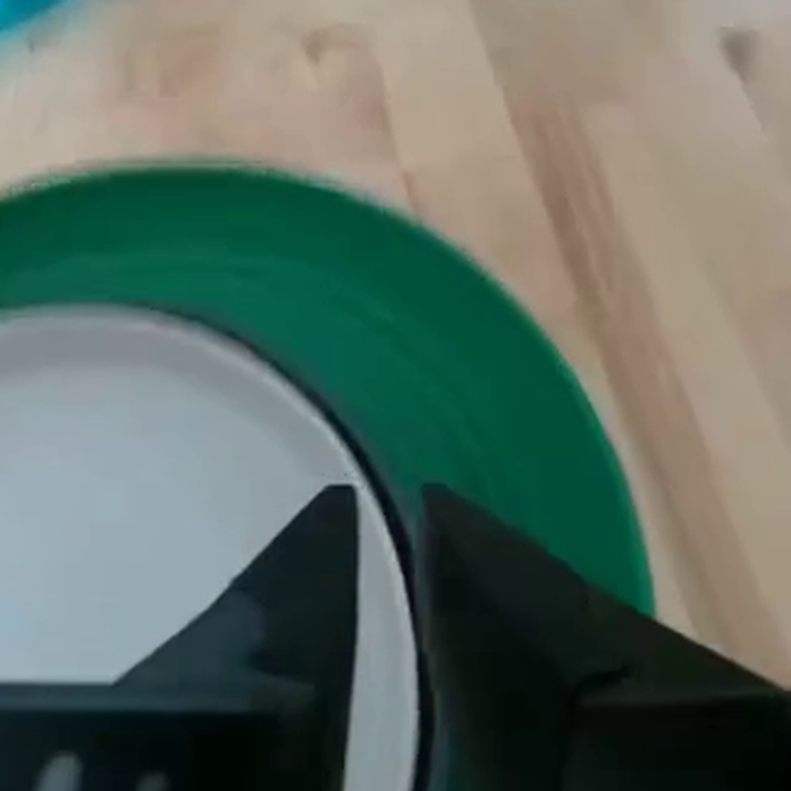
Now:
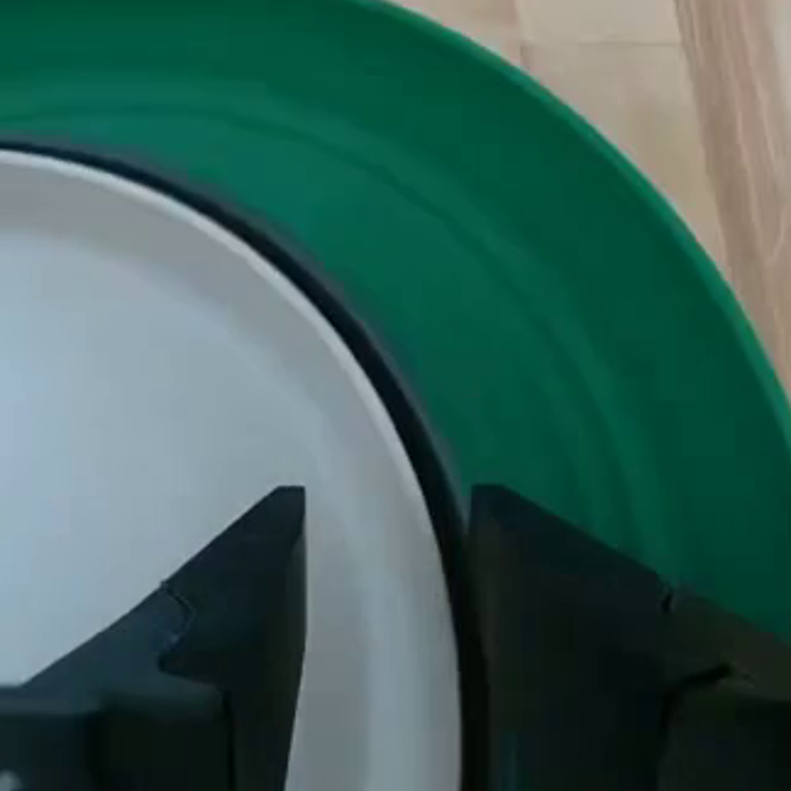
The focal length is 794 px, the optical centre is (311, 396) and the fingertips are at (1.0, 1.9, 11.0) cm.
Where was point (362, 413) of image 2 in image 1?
[331, 454]
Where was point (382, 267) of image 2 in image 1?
[321, 354]
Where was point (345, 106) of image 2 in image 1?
[277, 249]
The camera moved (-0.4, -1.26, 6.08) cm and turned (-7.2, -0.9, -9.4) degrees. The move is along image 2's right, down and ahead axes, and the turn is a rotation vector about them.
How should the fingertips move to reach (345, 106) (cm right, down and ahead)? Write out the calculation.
Same point in image 1: (277, 249)
Lens distortion: small
Corrected for the turn = (277, 249) rotated by (7.2, 0.9, 9.4) degrees = (322, 141)
Shift in y = 141 - 106 = 35 px
Pixels from centre = 141 - 396 = -255 px
Depth = (focal length * move down - pixels from centre * move ahead) / shift = (794 * (-1.26) - (-255) * 6.08) / 35 = (-1000.44 - (-1550.4)) / 35 = 549.96 / 35 = 15.7 cm
Right of the camera = (x - centre x) * depth / focal length = (345 - 311) * 15.7 / 794 = 0.7 cm
Down from the camera = (y - centre y) * depth / focal length = (106 - 396) * 15.7 / 794 = -5.7 cm
From the fingertips = (right, down, depth) - fingertips = (0.7, -5.7, 15.7) - (1.0, 1.9, 11.0) = (-0.3, -7.6, 4.7) cm
Between the fingers? no
